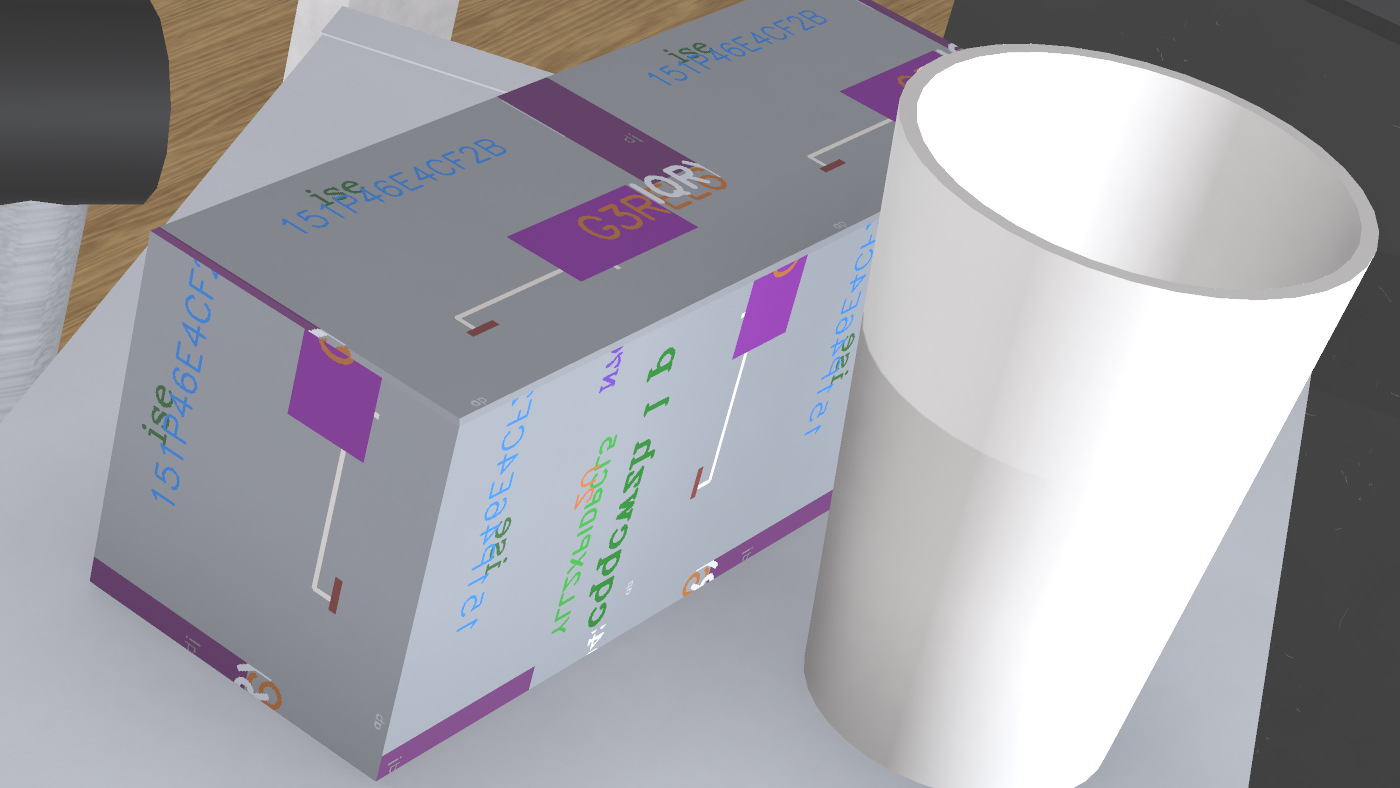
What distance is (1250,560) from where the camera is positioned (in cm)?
69.9

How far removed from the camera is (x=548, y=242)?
59.1 cm

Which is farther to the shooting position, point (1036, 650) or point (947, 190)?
point (1036, 650)

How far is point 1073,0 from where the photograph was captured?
1.620m

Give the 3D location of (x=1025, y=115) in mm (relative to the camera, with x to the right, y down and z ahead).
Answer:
(58, -49, 610)

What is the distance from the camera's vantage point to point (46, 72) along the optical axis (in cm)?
85.3

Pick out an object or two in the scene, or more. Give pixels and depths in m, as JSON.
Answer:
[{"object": "cup", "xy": [1060, 398], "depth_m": 0.556}]

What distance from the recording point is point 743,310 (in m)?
0.600

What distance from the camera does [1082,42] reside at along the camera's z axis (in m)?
1.625

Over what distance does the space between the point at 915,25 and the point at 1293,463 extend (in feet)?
0.418

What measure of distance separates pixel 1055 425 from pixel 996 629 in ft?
0.146

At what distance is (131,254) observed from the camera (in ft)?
11.479

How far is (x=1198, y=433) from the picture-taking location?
0.562 m

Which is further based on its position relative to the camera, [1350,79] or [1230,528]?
[1350,79]

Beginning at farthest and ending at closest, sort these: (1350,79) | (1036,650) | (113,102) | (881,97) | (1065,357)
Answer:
(1350,79), (113,102), (881,97), (1036,650), (1065,357)

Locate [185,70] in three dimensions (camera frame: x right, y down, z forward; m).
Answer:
(-0.575, -0.361, 3.852)

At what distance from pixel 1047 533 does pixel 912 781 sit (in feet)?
0.205

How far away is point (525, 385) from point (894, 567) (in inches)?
3.14
